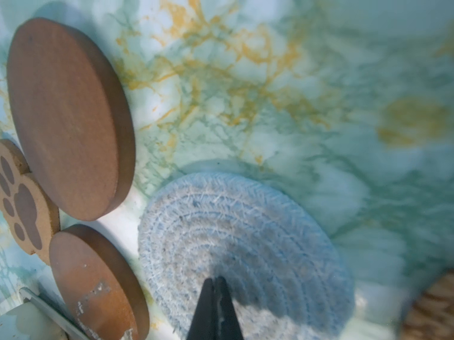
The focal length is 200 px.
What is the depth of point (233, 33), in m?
0.071
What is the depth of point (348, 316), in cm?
7.5
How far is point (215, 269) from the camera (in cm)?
9.3
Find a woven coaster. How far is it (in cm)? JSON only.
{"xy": [235, 242], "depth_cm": 8.5}
